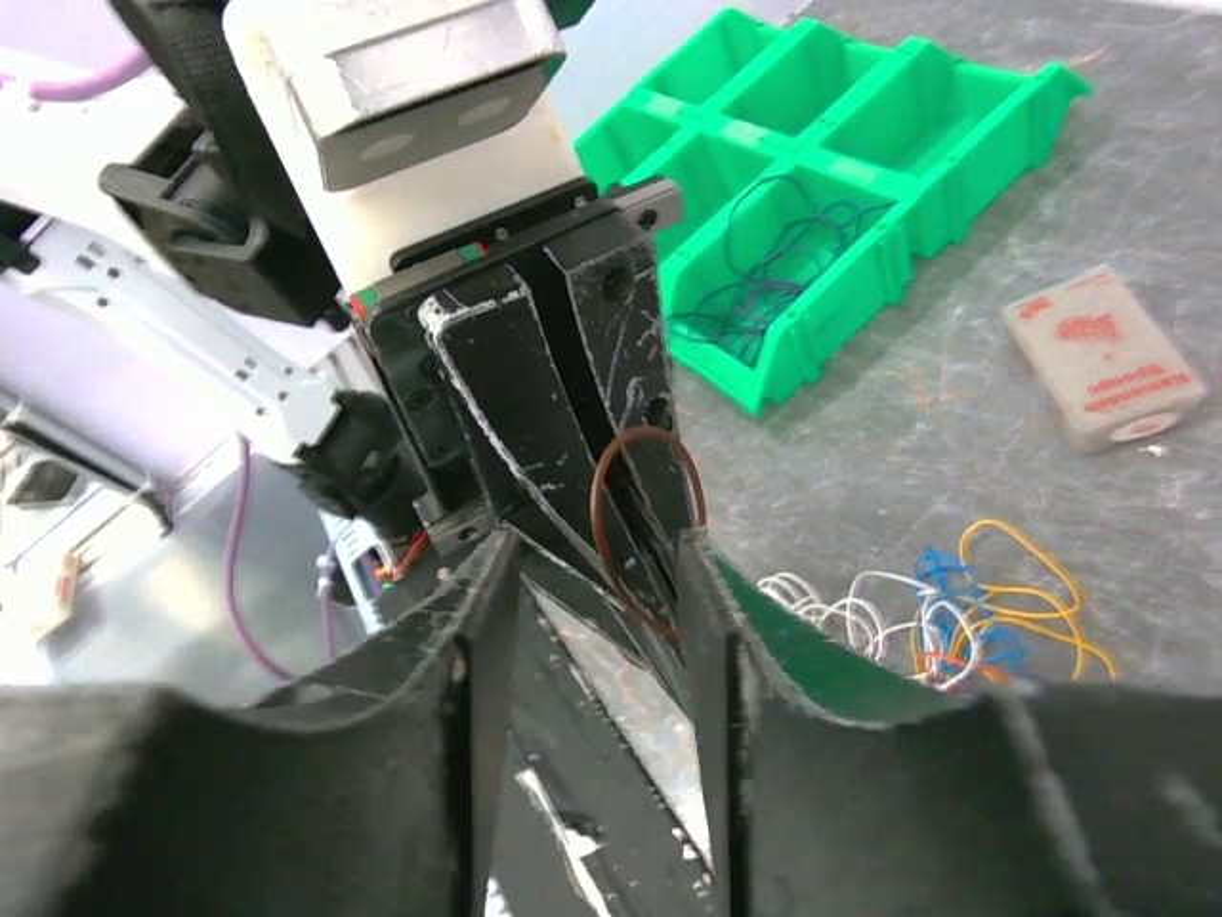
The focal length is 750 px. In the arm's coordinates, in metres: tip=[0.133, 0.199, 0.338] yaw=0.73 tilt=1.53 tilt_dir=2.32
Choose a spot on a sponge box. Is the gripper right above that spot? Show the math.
Sponge box: at (1117, 381)
Going straight down, the gripper lands at: (665, 623)
Offset right in the image ≈ 0.196 m
Offset up in the image ≈ 0.216 m
Image right, in the arm's axes = (cos(yaw), sin(yaw)) = (cos(0.73), sin(0.73)) = (0.745, 0.667)
Image up, in the arm's axes = (-sin(yaw), cos(yaw)) = (-0.667, 0.745)
Move = offset right × image right + offset up × image up = 0.196 × (0.745, 0.667) + 0.216 × (-0.667, 0.745) = (0.002, 0.292) m
Goal = tip + move = (0.133, 0.199) + (0.002, 0.292) = (0.135, 0.491) m
Distance to move = √(0.002² + 0.292²) = 0.292 m
Lined up (within 0.02 m)? 0.292 ≥ 0.02, so no
